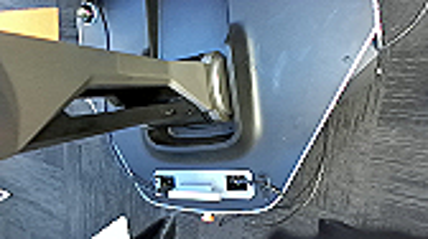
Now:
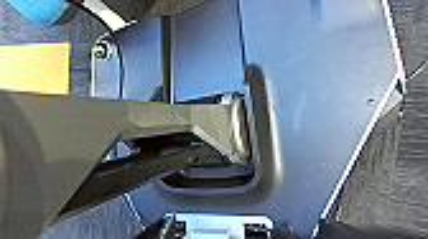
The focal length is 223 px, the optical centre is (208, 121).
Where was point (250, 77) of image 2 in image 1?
[233, 36]
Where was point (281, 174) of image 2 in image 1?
[260, 130]
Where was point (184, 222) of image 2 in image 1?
[172, 177]
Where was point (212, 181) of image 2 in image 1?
[198, 139]
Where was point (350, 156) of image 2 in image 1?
[324, 110]
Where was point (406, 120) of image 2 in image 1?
[390, 80]
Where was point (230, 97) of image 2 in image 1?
[211, 56]
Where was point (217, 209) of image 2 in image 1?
[203, 164]
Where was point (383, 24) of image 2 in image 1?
out of view
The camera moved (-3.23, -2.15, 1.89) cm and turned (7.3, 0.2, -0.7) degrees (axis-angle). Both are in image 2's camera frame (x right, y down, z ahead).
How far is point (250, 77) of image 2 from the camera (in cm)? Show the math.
In image 1: (233, 36)
Lens distortion: small
With the camera's turn undone = (233, 36) rotated by (-7.3, -0.2, 0.7) degrees = (232, 68)
Disparity in x = 232 − 250 = -18 px
Pixels from centre = 232 − 208 = 24 px
Depth = (focal length × move right − pixels from centre × move ahead) / disparity = (223 × (-3.23) − 24 × 1.89) / (-18) = (-720.29 − 45.36) / (-18) = -765.65 / (-18) = 42.5 cm
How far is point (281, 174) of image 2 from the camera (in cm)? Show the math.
In image 1: (260, 130)
Lens distortion: small
With the camera's turn undone = (260, 130) rotated by (-7.3, -0.2, 0.7) degrees = (260, 159)
Disparity in x = 260 − 281 = -21 px
Pixels from centre = 260 − 208 = 52 px
Depth = (focal length × move right − pixels from centre × move ahead) / disparity = (223 × (-3.23) − 52 × 1.89) / (-21) = (-720.29 − 98.28) / (-21) = -818.57 / (-21) = 39.0 cm
